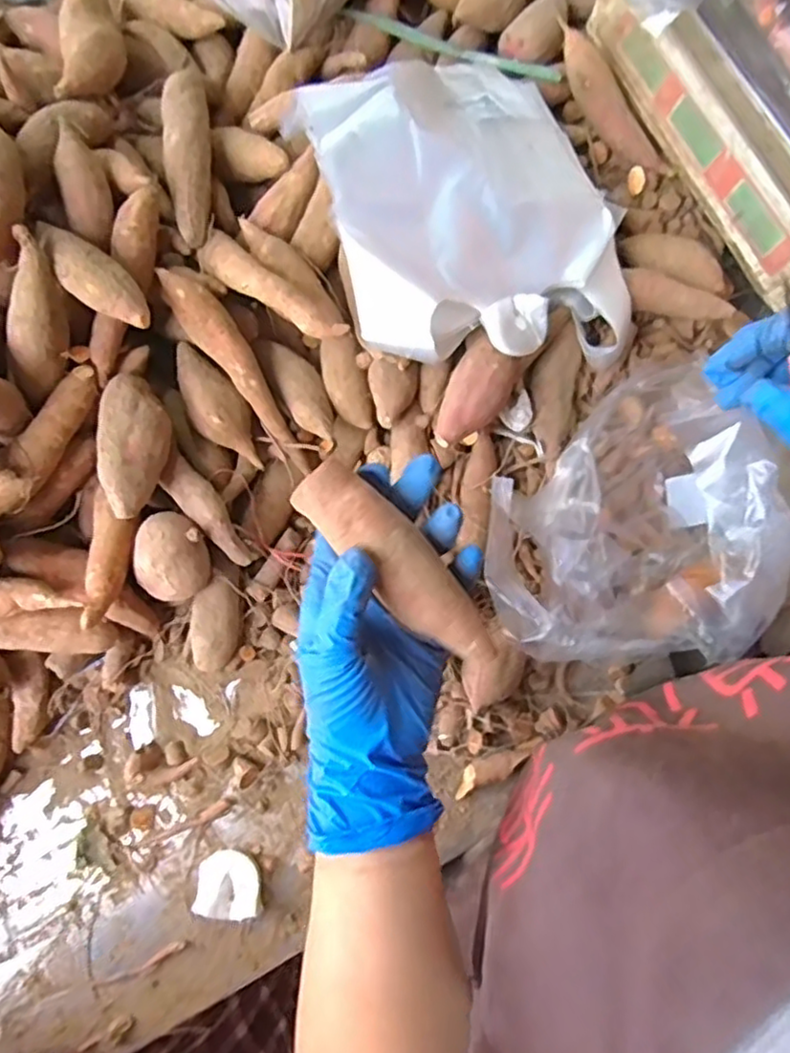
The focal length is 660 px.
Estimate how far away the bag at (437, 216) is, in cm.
48.7
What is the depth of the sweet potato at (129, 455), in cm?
44.4
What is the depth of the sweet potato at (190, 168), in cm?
48.6
